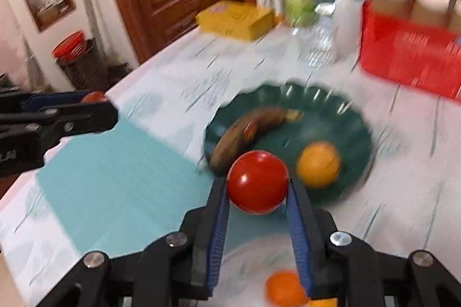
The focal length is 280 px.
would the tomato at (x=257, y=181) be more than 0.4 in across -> Yes.
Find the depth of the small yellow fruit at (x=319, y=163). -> 32.2 cm.
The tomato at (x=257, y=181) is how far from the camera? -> 11.0 cm.
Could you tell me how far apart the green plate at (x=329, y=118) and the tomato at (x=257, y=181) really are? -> 33.7 cm.
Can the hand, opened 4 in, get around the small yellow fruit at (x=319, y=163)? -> Yes.
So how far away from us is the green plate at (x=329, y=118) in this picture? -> 42.6 cm.
